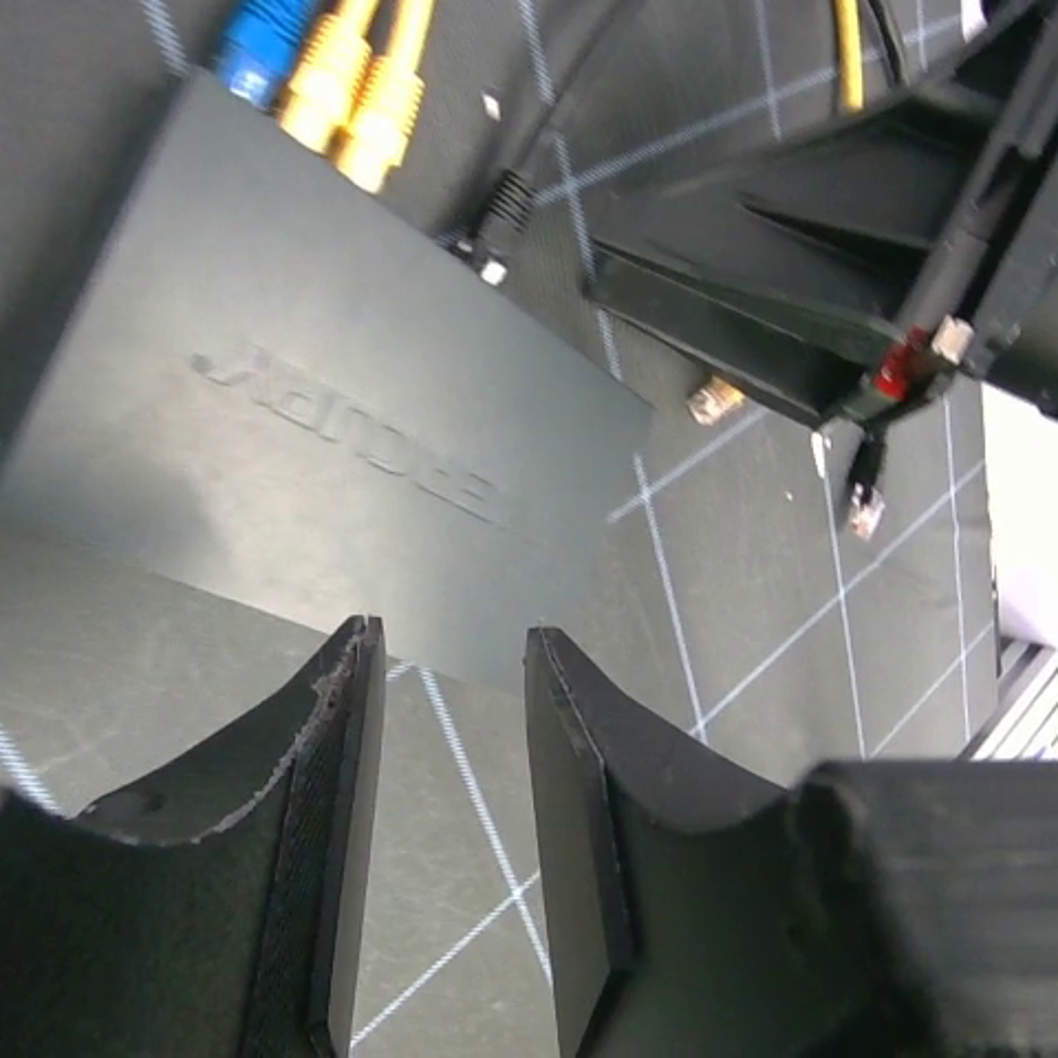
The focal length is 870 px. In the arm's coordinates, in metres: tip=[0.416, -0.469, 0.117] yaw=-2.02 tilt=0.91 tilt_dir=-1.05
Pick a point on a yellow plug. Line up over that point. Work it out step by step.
Yellow plug: pixel (325, 82)
Going straight down, the gripper lands at: (281, 571)
Gap right in the image ~ 0.016 m
Gap up in the image ~ 0.112 m
Image right, in the arm's axes = (cos(yaw), sin(yaw)) = (cos(-2.02), sin(-2.02)) = (-0.434, -0.901)
Image up, in the arm's axes = (-sin(yaw), cos(yaw)) = (0.901, -0.434)
Move = gap right * image right + gap up * image up = 0.016 * (-0.434, -0.901) + 0.112 * (0.901, -0.434) = (0.094, -0.063) m
Goal = tip + move = (0.416, -0.469) + (0.094, -0.063) = (0.510, -0.532) m
Distance to move = sqrt(0.094**2 + (-0.063)**2) = 0.113 m
Lined up before moving (within 0.02 m)? 0.113 >= 0.02, so no
